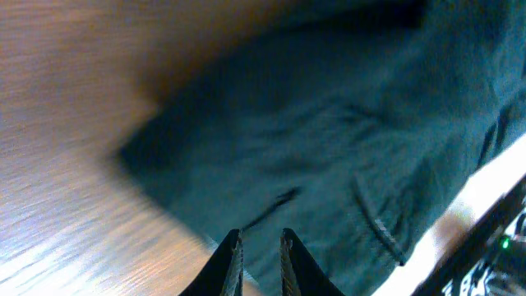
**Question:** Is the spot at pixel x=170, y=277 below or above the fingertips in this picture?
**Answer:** Below.

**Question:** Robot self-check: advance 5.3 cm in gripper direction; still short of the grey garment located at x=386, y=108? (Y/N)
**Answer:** Y.

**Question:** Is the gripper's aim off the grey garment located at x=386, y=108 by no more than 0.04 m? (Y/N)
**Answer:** N.

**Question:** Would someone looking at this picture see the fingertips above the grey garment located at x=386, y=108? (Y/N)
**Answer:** N.

